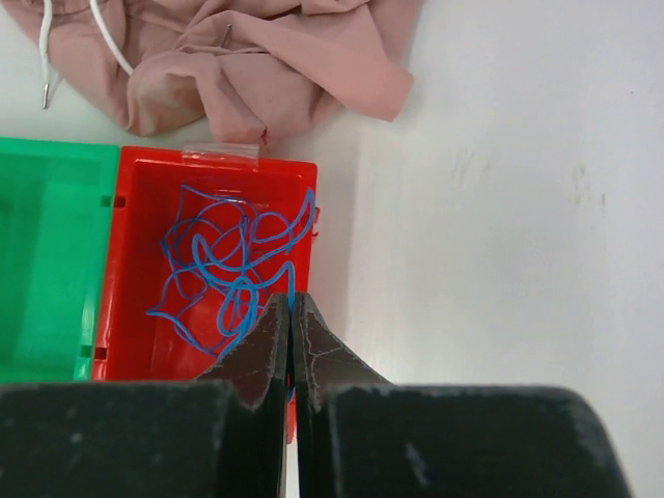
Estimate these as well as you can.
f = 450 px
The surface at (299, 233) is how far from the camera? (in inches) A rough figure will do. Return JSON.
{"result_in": 10}
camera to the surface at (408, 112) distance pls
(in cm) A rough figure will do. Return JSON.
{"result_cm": 36}
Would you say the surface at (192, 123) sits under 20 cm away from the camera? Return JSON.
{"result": false}
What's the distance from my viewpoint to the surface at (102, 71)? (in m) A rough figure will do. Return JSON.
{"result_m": 0.31}
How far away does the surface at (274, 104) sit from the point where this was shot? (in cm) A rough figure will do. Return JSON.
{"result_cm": 29}
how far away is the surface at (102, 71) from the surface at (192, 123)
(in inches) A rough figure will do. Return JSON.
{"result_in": 3}
